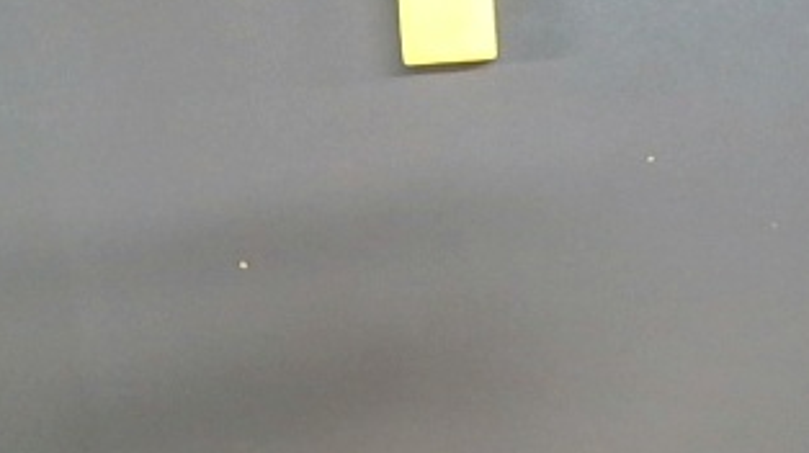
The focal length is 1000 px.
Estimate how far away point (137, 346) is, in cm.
60.5
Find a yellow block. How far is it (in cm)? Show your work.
Pixel: (447, 3)
Endpoints: (401, 17), (494, 11)
Apparent span = sqrt((494 - 401)**2 + (17 - 11)**2) = 93 px
Actual span ~ 4.9 cm
Depth = focal length * actual span / apparent span = 1000 * 4.9 / 93 = 52.7 cm
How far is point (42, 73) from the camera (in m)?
0.579
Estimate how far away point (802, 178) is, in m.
0.573
